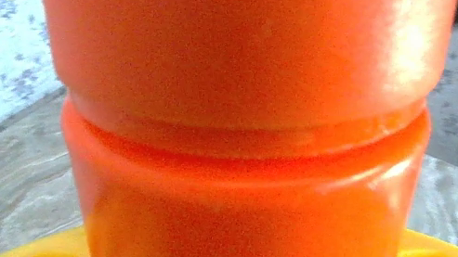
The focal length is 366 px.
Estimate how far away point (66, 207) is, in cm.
41.6
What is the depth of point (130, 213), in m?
0.046
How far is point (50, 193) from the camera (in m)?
0.427
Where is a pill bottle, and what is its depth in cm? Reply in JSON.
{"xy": [246, 191], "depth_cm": 4.2}
